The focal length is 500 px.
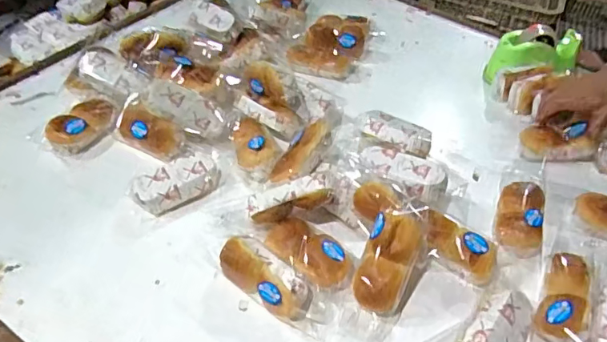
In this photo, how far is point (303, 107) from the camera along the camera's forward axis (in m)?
0.957

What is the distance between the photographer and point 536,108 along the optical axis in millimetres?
1022

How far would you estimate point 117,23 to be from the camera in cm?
131.5

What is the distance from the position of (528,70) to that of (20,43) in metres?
1.151

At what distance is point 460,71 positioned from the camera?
1.204 meters

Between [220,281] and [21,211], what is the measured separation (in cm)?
36.6

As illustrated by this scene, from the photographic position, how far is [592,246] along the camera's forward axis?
77.7cm

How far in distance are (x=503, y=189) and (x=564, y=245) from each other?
13.1 cm

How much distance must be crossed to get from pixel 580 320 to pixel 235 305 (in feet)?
1.541

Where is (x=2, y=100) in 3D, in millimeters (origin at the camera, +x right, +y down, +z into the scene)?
(-604, -142, 1020)

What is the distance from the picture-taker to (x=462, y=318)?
0.698 meters

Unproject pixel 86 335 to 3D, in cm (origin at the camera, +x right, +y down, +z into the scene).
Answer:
(-29.4, 22.3, 68.9)

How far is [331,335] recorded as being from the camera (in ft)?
2.271

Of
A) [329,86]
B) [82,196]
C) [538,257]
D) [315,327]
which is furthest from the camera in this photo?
[329,86]

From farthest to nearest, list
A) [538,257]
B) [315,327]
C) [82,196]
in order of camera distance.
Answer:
[82,196] > [538,257] > [315,327]

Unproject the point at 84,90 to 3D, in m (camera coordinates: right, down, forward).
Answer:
(-0.435, -0.161, 1.006)

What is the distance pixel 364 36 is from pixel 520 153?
458mm

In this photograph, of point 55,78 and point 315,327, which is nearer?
point 315,327

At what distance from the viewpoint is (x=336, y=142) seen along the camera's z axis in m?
0.959

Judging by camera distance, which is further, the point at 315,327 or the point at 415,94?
the point at 415,94

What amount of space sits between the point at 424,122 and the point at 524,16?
0.733m

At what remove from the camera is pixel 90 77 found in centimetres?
100.5

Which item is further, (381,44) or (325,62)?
(381,44)
